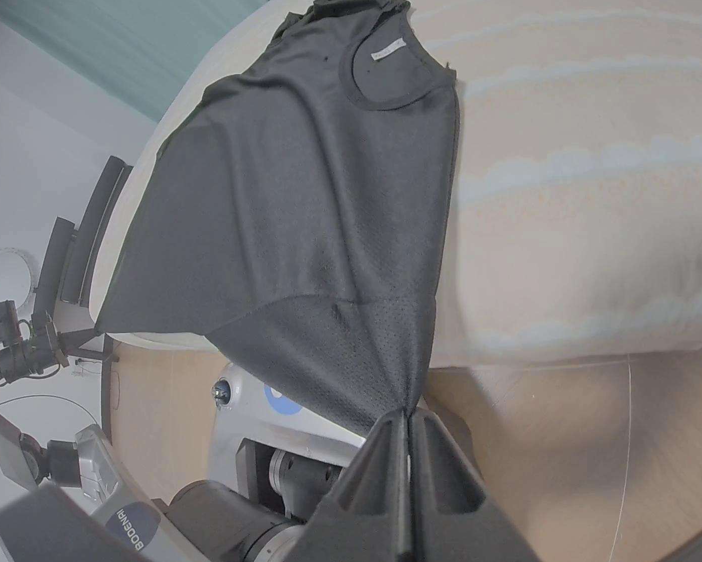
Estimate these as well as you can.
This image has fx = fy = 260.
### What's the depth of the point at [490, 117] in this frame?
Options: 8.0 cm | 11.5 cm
11.5 cm

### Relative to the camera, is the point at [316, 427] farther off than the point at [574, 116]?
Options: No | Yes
Yes

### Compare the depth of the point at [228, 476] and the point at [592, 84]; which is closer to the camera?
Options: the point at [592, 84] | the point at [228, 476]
the point at [592, 84]

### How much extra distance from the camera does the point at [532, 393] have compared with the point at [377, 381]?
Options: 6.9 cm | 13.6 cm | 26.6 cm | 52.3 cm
26.6 cm

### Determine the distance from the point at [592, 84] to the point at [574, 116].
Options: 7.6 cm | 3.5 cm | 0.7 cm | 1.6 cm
3.5 cm

